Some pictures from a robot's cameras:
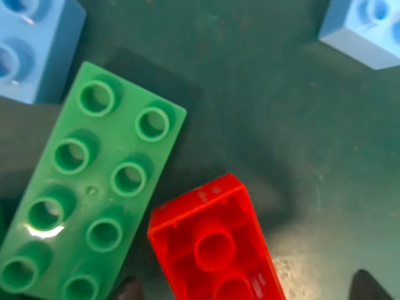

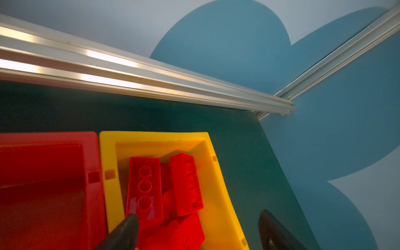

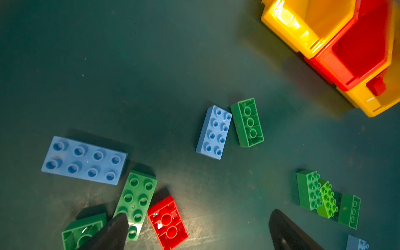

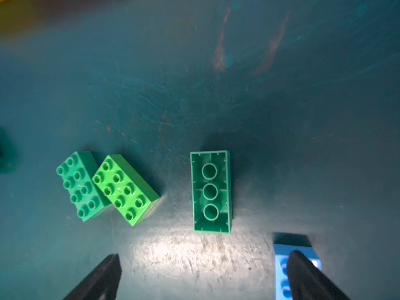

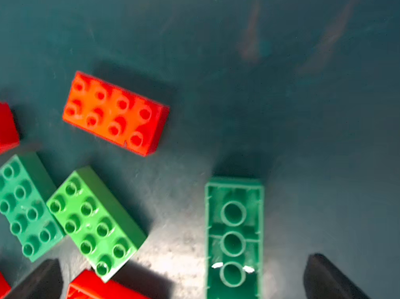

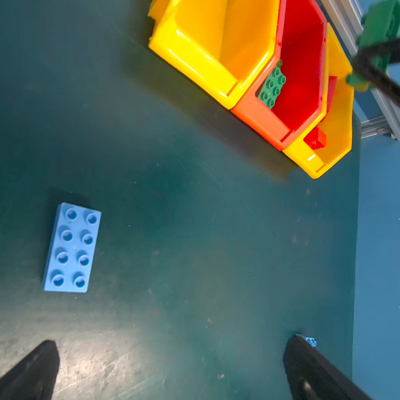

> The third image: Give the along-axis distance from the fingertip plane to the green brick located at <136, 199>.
0.048 m
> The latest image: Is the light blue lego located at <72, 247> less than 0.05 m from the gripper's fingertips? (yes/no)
no
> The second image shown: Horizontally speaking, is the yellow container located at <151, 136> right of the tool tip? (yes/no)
no
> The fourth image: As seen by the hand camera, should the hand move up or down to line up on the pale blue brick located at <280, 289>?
down
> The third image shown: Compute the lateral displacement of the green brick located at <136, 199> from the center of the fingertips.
0.064 m to the left
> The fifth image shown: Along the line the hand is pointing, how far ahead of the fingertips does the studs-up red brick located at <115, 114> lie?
0.089 m
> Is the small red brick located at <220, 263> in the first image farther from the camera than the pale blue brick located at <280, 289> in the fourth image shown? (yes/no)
no
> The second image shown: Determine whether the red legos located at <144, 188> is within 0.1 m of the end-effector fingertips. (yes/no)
yes
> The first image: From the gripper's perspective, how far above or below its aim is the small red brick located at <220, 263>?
0.012 m up
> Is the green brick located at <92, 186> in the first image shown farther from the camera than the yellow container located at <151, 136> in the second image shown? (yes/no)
no
